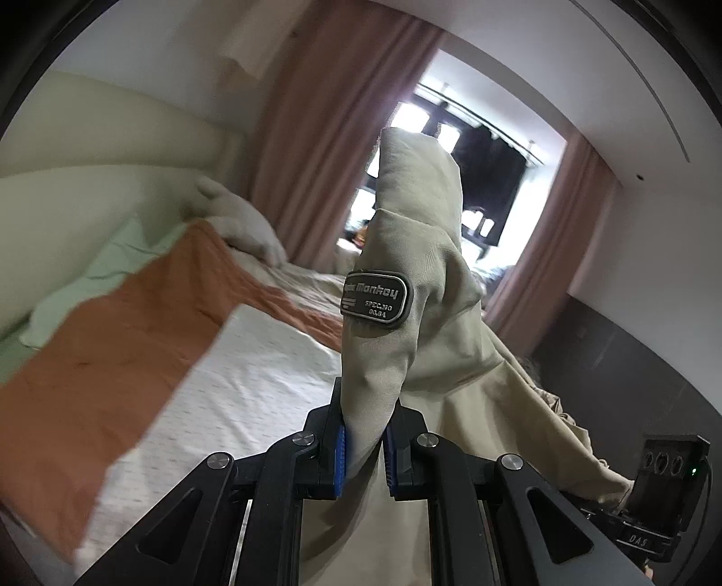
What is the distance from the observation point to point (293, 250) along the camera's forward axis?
1639 mm

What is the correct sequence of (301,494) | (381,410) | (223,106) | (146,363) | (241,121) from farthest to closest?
1. (241,121)
2. (223,106)
3. (146,363)
4. (381,410)
5. (301,494)

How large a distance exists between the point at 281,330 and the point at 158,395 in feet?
1.544

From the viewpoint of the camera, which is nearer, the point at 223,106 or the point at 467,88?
the point at 223,106

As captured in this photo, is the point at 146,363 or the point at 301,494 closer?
the point at 301,494

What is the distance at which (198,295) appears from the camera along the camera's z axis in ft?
2.592

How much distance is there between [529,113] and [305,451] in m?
2.443

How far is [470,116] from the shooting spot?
1.777 meters

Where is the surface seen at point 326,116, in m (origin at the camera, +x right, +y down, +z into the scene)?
(-0.210, -1.133, 1.300)

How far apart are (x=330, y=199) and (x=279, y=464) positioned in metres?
1.609

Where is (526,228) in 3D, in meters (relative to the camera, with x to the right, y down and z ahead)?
(1.394, -0.710, 1.983)

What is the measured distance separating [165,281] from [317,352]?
1.916ft

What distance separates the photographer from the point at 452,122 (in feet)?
6.247

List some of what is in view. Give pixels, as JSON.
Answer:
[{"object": "large beige garment", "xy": [420, 280]}, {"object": "orange blanket", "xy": [104, 361]}]

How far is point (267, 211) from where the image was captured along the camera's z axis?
1.532m

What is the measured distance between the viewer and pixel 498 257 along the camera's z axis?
233.0 centimetres

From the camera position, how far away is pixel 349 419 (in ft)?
0.285

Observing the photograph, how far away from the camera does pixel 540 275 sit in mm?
1699
